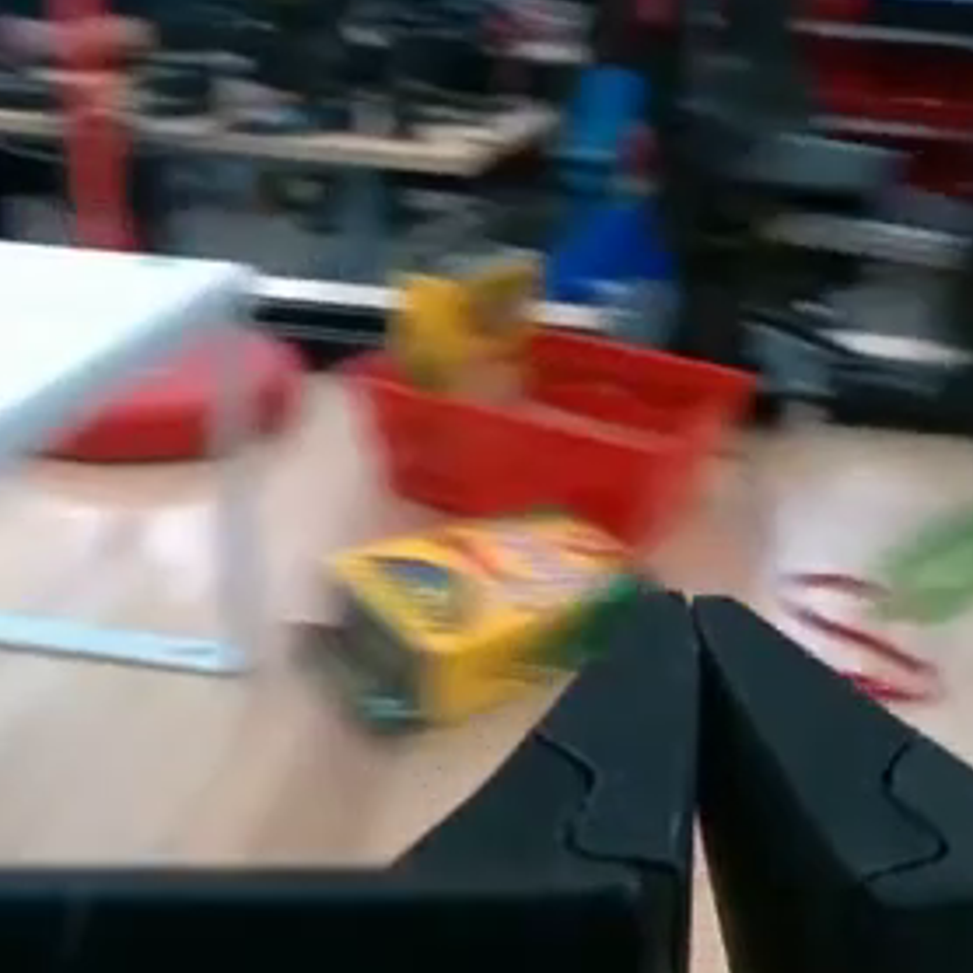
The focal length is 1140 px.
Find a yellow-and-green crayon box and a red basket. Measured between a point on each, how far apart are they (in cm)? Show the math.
Yellow-and-green crayon box: pixel (477, 600), depth ≈ 38.5 cm
Red basket: pixel (484, 463), depth ≈ 47.8 cm
Gap across the image ≈ 4.6 cm
Depth gap = 47.8 − 38.5 = 9.3 cm
Straight-line distance = √(gap across the image² + depth gap²) = √(4.6² + 9.3²) = 10.4 cm
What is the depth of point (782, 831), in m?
0.071
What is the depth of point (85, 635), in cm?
39.6
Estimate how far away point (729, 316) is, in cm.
62.1
